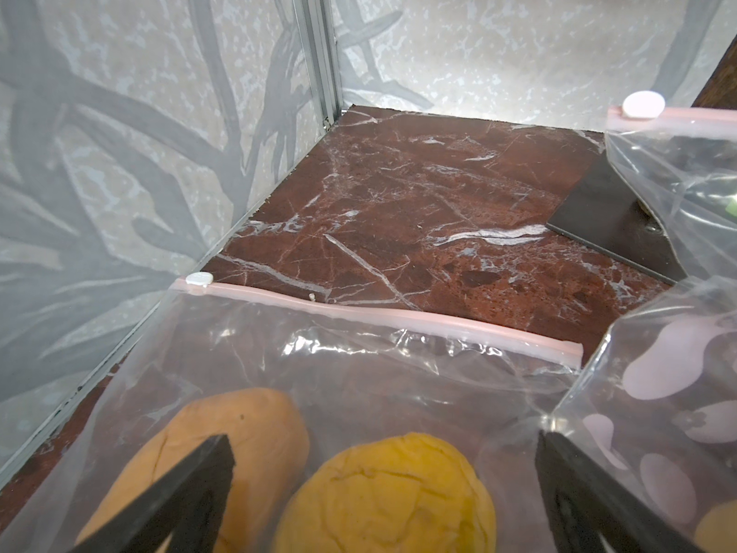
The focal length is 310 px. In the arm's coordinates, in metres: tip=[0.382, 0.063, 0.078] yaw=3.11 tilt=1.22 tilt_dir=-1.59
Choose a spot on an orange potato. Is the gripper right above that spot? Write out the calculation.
Orange potato: at (240, 431)
Spot straight below the gripper: (387, 468)
Gap right in the picture ≈ -0.056 m
Gap up in the picture ≈ 0.011 m
Picture right, in the arm's axes = (cos(yaw), sin(yaw)) = (cos(3.11), sin(3.11)) = (-1.000, 0.032)
Picture up, in the arm's axes = (-sin(yaw), cos(yaw)) = (-0.032, -1.000)
Move = gap right × picture right + gap up × picture up = -0.056 × (-1.000, 0.032) + 0.011 × (-0.032, -1.000) = (0.056, -0.013) m
Goal = tip + move = (0.382, 0.063) + (0.056, -0.013) = (0.438, 0.050) m
Distance to move = √(0.056² + (-0.013)²) = 0.057 m
Lined up (within 0.02 m)? 0.057 ≥ 0.02, so no
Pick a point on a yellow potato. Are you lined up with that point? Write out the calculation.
Yellow potato: at (388, 493)
Spot straight below the gripper: (387, 468)
Gap right in the picture ≈ 0.000 m
Gap up in the picture ≈ -0.007 m
Picture right, in the arm's axes = (cos(yaw), sin(yaw)) = (cos(3.11), sin(3.11)) = (-1.000, 0.032)
Picture up, in the arm's axes = (-sin(yaw), cos(yaw)) = (-0.032, -1.000)
Move = gap right × picture right + gap up × picture up = 0.000 × (-1.000, 0.032) + (-0.007) × (-0.032, -1.000) = (0.000, 0.007) m
Goal = tip + move = (0.382, 0.063) + (0.000, 0.007) = (0.382, 0.070) m
Distance to move = √(0.000² + 0.007²) = 0.007 m
Lined up (within 0.02 m)? 0.007 < 0.02, so yes
